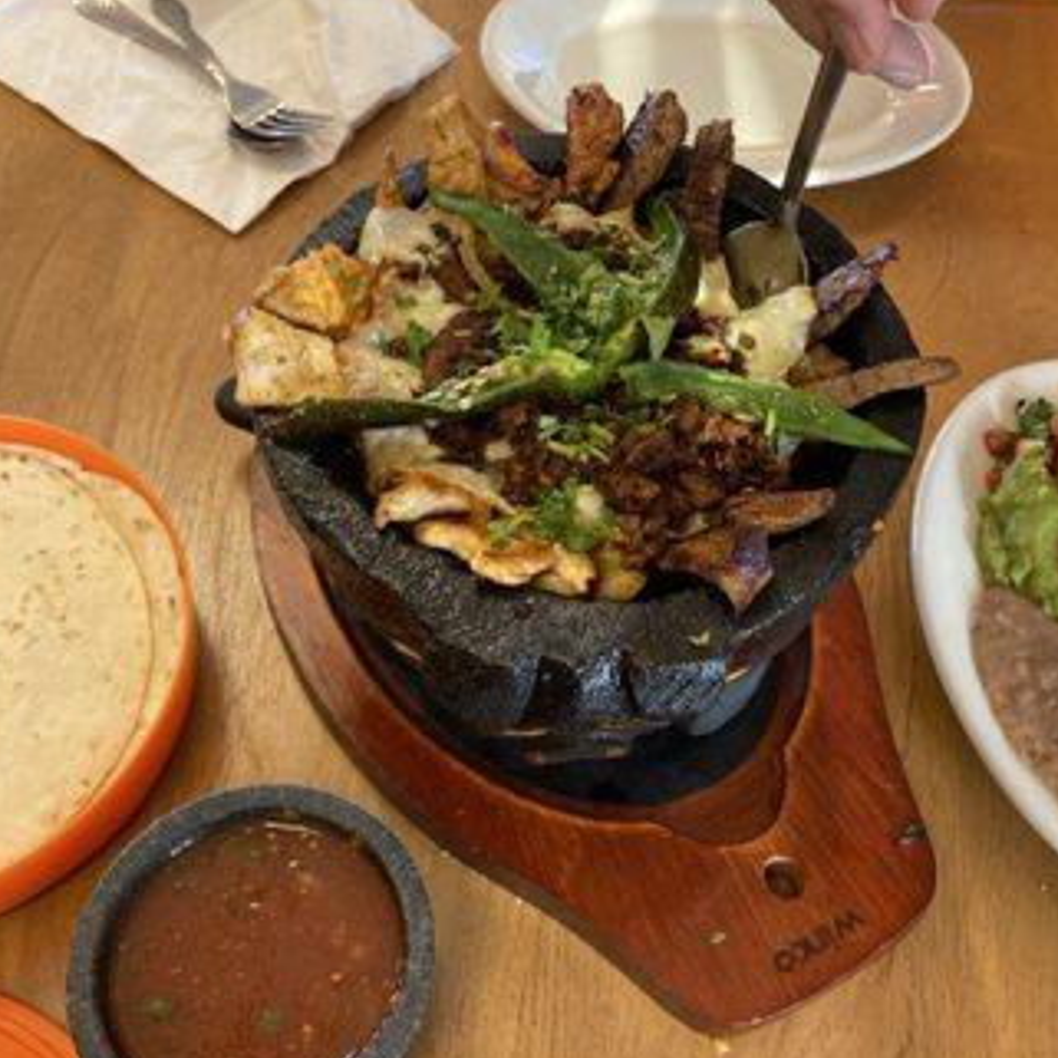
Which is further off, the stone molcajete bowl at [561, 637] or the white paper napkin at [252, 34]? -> The white paper napkin.
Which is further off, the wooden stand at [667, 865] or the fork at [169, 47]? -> The fork.
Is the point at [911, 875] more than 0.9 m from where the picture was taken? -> No.
